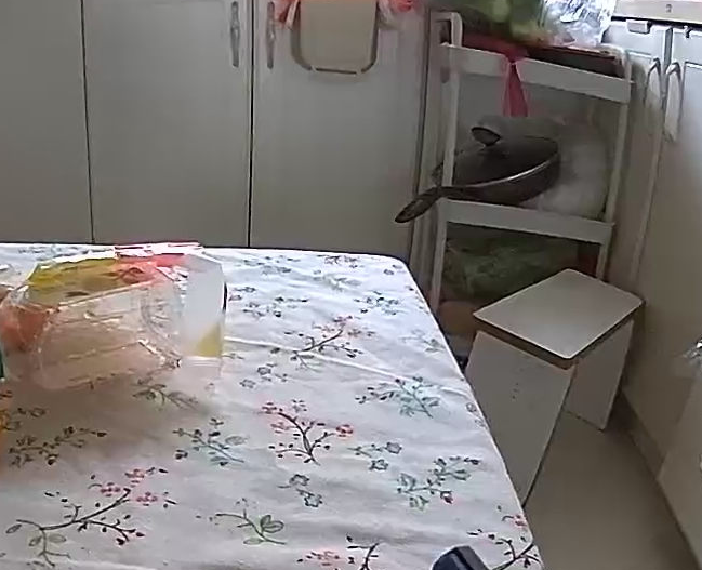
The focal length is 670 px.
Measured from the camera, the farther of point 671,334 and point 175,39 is point 175,39.
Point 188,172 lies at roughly 56.3 inches from the camera.
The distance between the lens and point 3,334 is 13.5 inches.
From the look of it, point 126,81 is 52.9 inches from the camera.
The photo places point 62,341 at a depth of 13.9 inches.
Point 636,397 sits 44.2 inches from the camera.
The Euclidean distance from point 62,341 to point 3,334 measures 1.4 inches.
